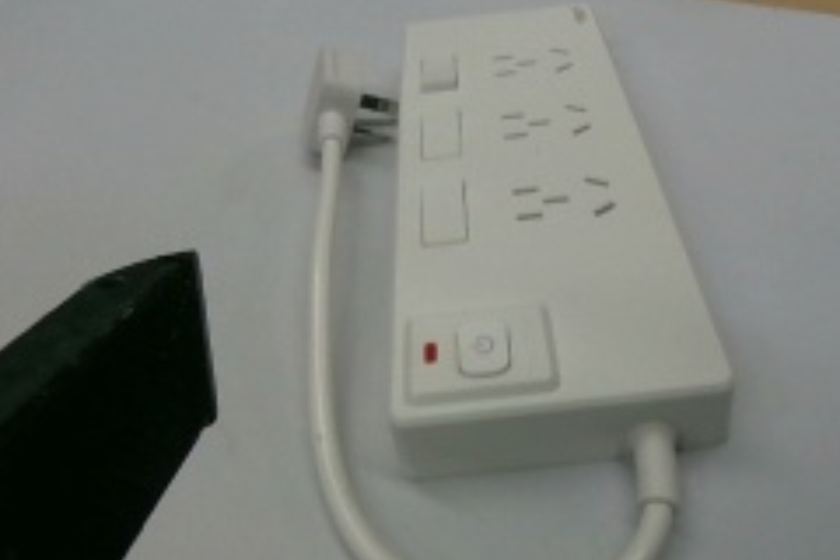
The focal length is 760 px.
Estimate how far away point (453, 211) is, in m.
0.241
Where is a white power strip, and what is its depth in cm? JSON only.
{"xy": [558, 341], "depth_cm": 19.8}
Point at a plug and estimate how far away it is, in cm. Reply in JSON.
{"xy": [351, 113], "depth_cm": 29.5}
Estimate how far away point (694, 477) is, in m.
0.191
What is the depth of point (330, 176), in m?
0.264
